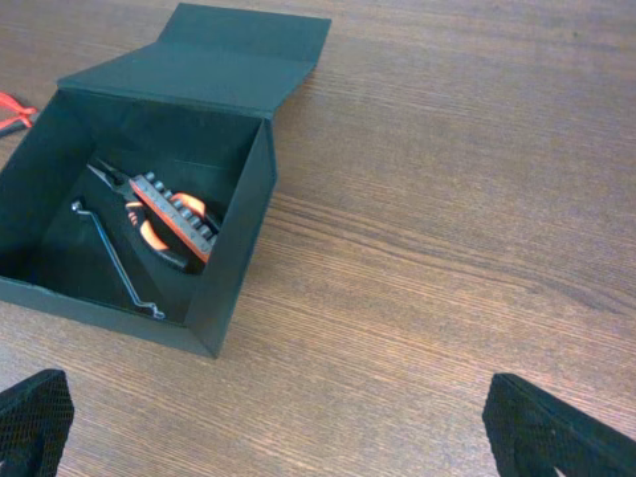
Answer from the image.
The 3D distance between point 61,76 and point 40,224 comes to 22.2 centimetres.
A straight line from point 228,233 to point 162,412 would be 14.5 centimetres long.
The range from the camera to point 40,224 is 37.2 centimetres.
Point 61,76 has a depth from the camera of 48.6 centimetres.
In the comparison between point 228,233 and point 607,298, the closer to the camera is point 228,233.
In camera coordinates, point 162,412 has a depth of 31.3 centimetres.
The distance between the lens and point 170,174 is 41.3 centimetres.
